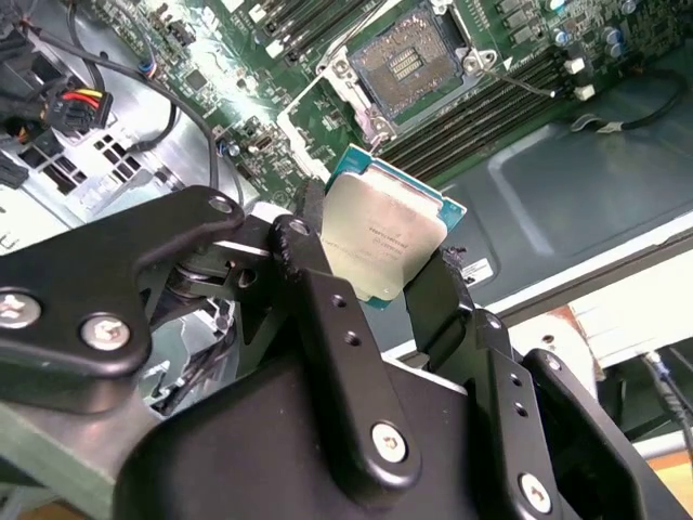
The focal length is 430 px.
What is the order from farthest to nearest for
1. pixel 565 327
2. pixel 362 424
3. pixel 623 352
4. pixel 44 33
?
1. pixel 623 352
2. pixel 565 327
3. pixel 44 33
4. pixel 362 424

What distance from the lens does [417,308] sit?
147 millimetres

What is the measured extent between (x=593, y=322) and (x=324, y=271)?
0.445 meters

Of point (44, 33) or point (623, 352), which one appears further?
point (623, 352)

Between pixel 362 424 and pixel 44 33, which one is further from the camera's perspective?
pixel 44 33

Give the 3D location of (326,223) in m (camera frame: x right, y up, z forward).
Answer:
(-0.006, 0.011, 0.143)

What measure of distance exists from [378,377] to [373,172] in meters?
0.079

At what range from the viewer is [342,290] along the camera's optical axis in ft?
0.296

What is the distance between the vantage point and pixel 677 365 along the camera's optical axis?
1.442 feet

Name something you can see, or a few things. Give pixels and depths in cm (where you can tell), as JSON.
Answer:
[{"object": "thin wire lever", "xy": [530, 87]}, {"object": "cpu", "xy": [384, 232], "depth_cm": 14.4}]

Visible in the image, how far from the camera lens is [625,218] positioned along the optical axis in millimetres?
209

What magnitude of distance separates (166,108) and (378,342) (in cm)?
23.0

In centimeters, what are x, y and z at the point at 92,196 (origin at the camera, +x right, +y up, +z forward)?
(-16.4, 4.0, 27.6)

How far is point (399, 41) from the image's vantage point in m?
0.271

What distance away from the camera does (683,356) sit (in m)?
0.457

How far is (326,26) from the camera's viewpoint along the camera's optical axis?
0.266 metres

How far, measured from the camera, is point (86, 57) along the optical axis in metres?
0.260
